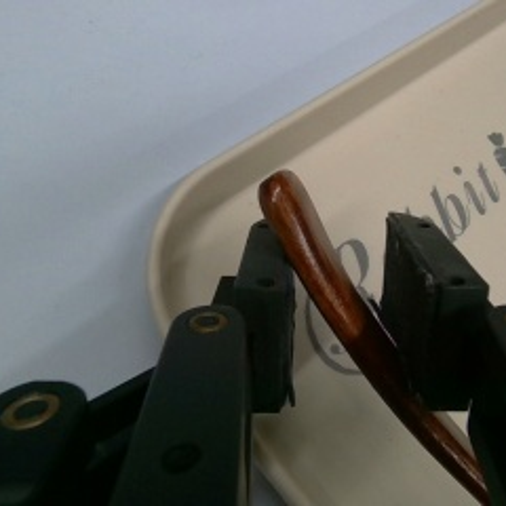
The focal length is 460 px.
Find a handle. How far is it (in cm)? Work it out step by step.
Location: (310, 247)
Edges: (268, 180), (456, 480)
Size in the image = sqrt((456 - 268)**2 + (480 - 180)**2) = 354 px
Real size ~ 6.9 cm
Depth = focal length * real size / size in the image = 460 * 6.9 / 354 = 9.0 cm
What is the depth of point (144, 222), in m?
0.118
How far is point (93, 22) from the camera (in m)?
0.131
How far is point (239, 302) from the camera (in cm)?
7.7
